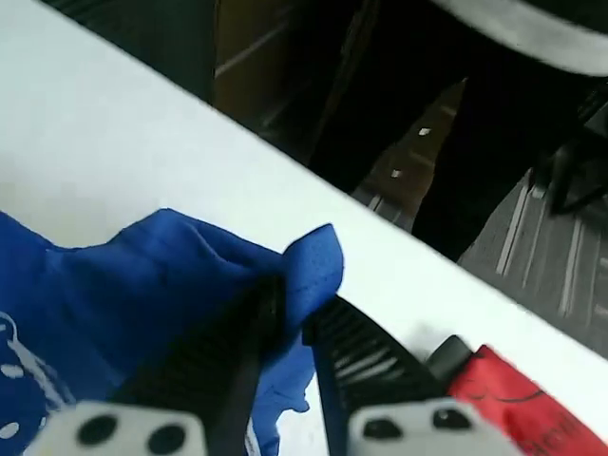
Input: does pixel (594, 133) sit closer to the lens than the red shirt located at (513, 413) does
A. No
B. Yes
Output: A.
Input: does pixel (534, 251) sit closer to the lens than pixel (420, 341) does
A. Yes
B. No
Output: B.
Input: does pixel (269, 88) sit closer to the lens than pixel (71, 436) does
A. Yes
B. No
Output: B.
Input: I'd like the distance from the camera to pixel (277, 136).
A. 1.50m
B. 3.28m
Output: A.
